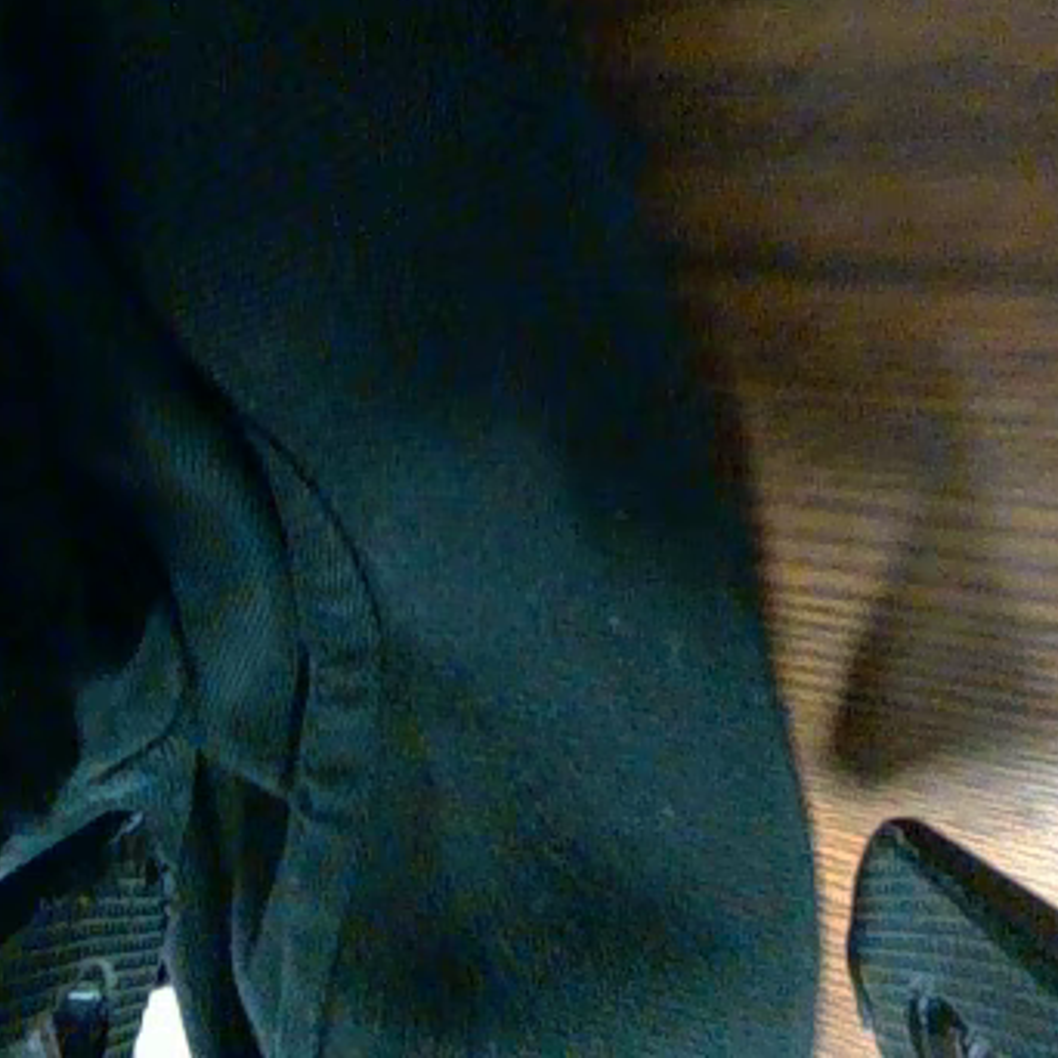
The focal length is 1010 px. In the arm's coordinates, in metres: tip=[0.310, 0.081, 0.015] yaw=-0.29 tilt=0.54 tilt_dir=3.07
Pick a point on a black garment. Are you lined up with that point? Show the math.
Black garment: pixel (122, 471)
Going straight down, the gripper lands at: (576, 768)
Error right in the picture ≈ -0.048 m
Error up in the picture ≈ 0.027 m
Picture right, in the arm's axes = (cos(yaw), sin(yaw)) = (cos(-0.29), sin(-0.29)) = (0.958, -0.286)
Picture up, in the arm's axes = (-sin(yaw), cos(yaw)) = (0.286, 0.958)
Move = error right · picture right + error up · picture up = -0.048 · (0.958, -0.286) + 0.027 · (0.286, 0.958) = (-0.038, 0.040) m
Goal = tip + move = (0.310, 0.081) + (-0.038, 0.040) = (0.272, 0.121) m
Length of the move = √((-0.038)² + 0.040²) = 0.055 m
Lined up (within 0.02 m)? 0.055 ≥ 0.02, so no
